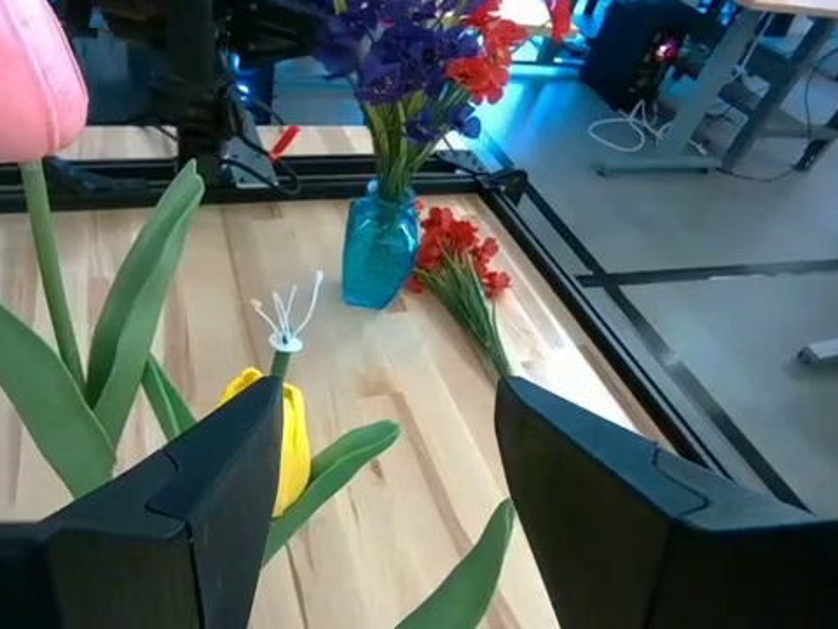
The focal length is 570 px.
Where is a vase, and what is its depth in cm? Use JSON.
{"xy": [381, 228], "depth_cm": 51.3}
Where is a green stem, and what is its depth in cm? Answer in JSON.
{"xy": [28, 168], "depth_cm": 12.7}
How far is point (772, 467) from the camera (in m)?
1.59
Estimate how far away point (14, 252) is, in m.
0.56
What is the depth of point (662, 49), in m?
3.11
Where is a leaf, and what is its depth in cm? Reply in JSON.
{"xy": [16, 357], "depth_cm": 13.3}
